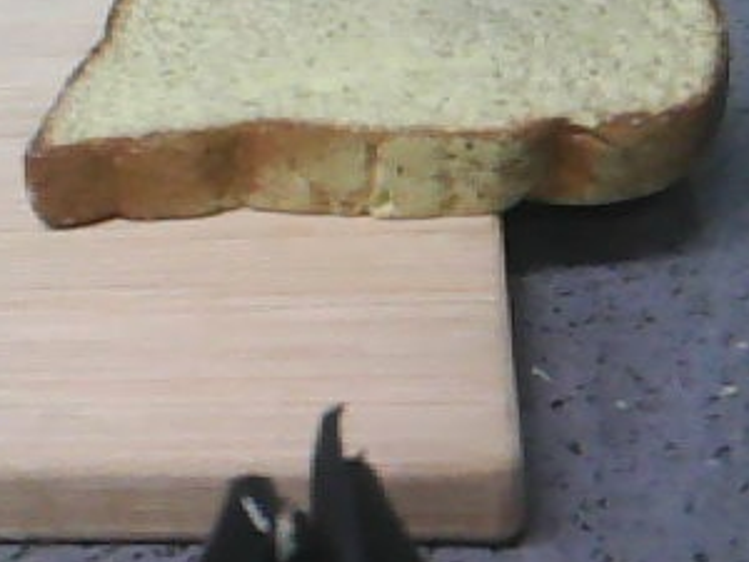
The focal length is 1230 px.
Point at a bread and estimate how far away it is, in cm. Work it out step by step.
Pixel: (403, 71)
Endpoints: (68, 82), (727, 65)
Apparent span = √((727 - 68)² + (82 - 65)²) = 659 px
Actual span ≈ 13.8 cm
Depth = focal length · actual span / apparent span = 1230 · 13.8 / 659 = 25.8 cm
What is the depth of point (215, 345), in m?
0.212
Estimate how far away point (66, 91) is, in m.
0.264
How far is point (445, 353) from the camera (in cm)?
20.5
